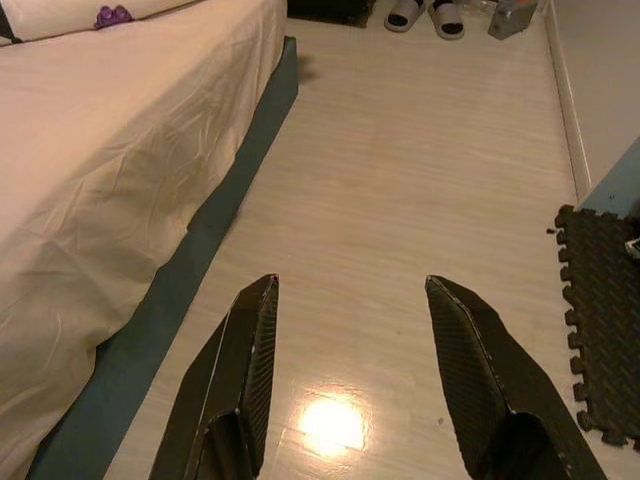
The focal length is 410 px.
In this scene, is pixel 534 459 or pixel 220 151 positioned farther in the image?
pixel 220 151

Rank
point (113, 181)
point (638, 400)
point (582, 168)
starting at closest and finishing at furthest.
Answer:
point (113, 181), point (638, 400), point (582, 168)

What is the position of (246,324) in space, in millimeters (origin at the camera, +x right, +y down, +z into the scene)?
(-15, 19, 86)

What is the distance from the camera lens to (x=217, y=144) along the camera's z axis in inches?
32.56

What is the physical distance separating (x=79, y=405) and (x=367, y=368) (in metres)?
0.499

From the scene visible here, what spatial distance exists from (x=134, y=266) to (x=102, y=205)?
0.121 m

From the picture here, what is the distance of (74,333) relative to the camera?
0.558 meters

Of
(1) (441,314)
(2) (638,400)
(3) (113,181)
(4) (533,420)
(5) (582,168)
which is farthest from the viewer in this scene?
(5) (582,168)

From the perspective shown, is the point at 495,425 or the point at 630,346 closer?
the point at 495,425

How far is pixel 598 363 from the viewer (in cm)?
77.9

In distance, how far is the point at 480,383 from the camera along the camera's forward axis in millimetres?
77

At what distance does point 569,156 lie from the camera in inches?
44.56

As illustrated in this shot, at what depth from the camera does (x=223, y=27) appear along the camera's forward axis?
857 millimetres

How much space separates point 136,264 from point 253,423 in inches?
25.29

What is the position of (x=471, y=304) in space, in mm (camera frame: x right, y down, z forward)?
(34, 15, 90)

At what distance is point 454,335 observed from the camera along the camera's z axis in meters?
0.090

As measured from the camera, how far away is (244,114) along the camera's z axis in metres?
0.909

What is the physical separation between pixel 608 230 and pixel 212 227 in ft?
3.071

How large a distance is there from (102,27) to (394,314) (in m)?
0.865

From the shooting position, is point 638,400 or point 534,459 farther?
point 638,400

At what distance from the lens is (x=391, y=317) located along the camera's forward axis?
86.6 centimetres

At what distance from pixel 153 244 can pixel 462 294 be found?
0.667 meters

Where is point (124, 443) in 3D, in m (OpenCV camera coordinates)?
(-0.348, 0.375, 0.729)
